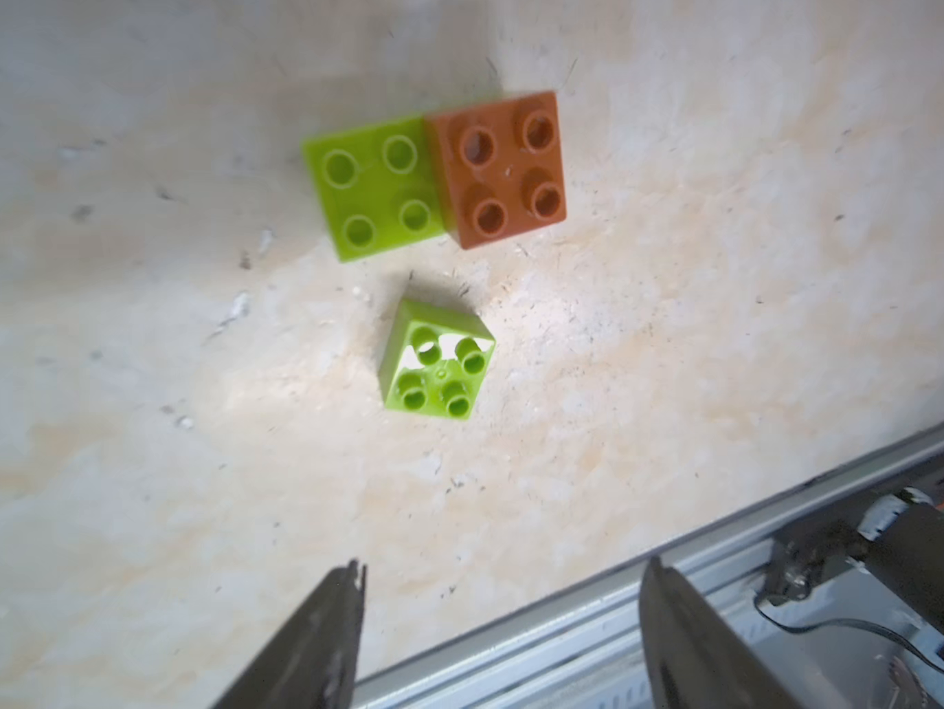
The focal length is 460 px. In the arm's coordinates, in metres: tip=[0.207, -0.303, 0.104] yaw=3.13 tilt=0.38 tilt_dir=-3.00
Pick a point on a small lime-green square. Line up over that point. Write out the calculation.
Small lime-green square: pixel (436, 359)
Where the gripper would land: (414, 398)
Error right in the picture ≈ 0.008 m
Error up in the picture ≈ 0.012 m
Picture right, in the arm's axes = (cos(yaw), sin(yaw)) = (cos(3.13), sin(3.13)) = (-1.000, 0.012)
Picture up, in the arm's axes = (-sin(yaw), cos(yaw)) = (-0.012, -1.000)
Move = error right × picture right + error up × picture up = 0.008 × (-1.000, 0.012) + 0.012 × (-0.012, -1.000) = (-0.008, -0.012) m
Goal = tip + move = (0.207, -0.303) + (-0.008, -0.012) = (0.199, -0.315) m
Length of the move = √((-0.008)² + (-0.012)²) = 0.014 m
Lined up to begin with (within 0.02 m)? 0.014 < 0.02, so yes
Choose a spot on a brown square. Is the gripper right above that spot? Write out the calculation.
Brown square: pixel (496, 170)
Where the gripper would land: (414, 398)
Error right in the picture ≈ 0.020 m
Error up in the picture ≈ 0.070 m
Picture right, in the arm's axes = (cos(yaw), sin(yaw)) = (cos(3.13), sin(3.13)) = (-1.000, 0.012)
Picture up, in the arm's axes = (-sin(yaw), cos(yaw)) = (-0.012, -1.000)
Move = error right × picture right + error up × picture up = 0.020 × (-1.000, 0.012) + 0.070 × (-0.012, -1.000) = (-0.021, -0.070) m
Goal = tip + move = (0.207, -0.303) + (-0.021, -0.070) = (0.186, -0.373) m
Length of the move = √((-0.021)² + (-0.070)²) = 0.073 m
Lined up (within 0.02 m)? 0.073 ≥ 0.02, so no
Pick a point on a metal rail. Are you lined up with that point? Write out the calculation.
Metal rail: pixel (565, 626)
Where the gripper would land: (414, 398)
Error right in the picture ≈ 0.080 m
Error up in the picture ≈ -0.175 m
Picture right, in the arm's axes = (cos(yaw), sin(yaw)) = (cos(3.13), sin(3.13)) = (-1.000, 0.012)
Picture up, in the arm's axes = (-sin(yaw), cos(yaw)) = (-0.012, -1.000)
Move = error right × picture right + error up × picture up = 0.080 × (-1.000, 0.012) + (-0.175) × (-0.012, -1.000) = (-0.078, 0.176) m
Goal = tip + move = (0.207, -0.303) + (-0.078, 0.176) = (0.129, -0.127) m
Length of the move = √((-0.078)² + 0.176²) = 0.193 m
Lined up (within 0.02 m)? 0.193 ≥ 0.02, so no
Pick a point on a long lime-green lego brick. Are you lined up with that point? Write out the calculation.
Long lime-green lego brick: pixel (364, 191)
Where the gripper would land: (414, 398)
Error right in the picture ≈ -0.010 m
Error up in the picture ≈ 0.064 m
Picture right, in the arm's axes = (cos(yaw), sin(yaw)) = (cos(3.13), sin(3.13)) = (-1.000, 0.012)
Picture up, in the arm's axes = (-sin(yaw), cos(yaw)) = (-0.012, -1.000)
Move = error right × picture right + error up × picture up = -0.010 × (-1.000, 0.012) + 0.064 × (-0.012, -1.000) = (0.009, -0.064) m
Goal = tip + move = (0.207, -0.303) + (0.009, -0.064) = (0.216, -0.367) m
Length of the move = √(0.009² + (-0.064)²) = 0.065 m
Lined up (within 0.02 m)? 0.065 ≥ 0.02, so no
